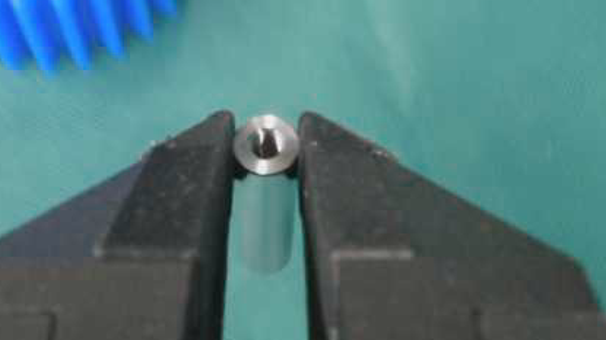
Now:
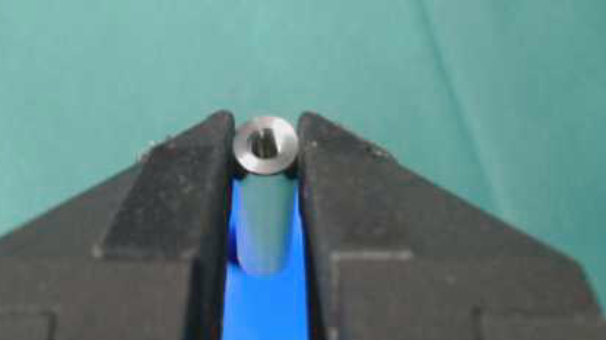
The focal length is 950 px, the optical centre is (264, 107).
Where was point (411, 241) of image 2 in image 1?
on the gripper
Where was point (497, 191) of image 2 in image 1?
out of view
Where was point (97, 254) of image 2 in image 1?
on the gripper
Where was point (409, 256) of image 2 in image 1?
on the gripper
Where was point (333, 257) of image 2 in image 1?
on the gripper
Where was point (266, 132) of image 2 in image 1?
moved
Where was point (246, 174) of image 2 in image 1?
moved
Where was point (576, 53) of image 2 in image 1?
out of view
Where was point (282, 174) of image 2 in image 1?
moved
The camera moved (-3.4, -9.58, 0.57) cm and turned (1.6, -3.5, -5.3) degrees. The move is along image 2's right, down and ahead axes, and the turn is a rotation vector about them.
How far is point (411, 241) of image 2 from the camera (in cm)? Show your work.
In image 1: it moves with the camera, so can't triangulate
Estimated depth ≈ 10.0 cm
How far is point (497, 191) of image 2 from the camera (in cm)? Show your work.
In image 1: out of view, so can't triangulate
Estimated depth ≈ 28.5 cm
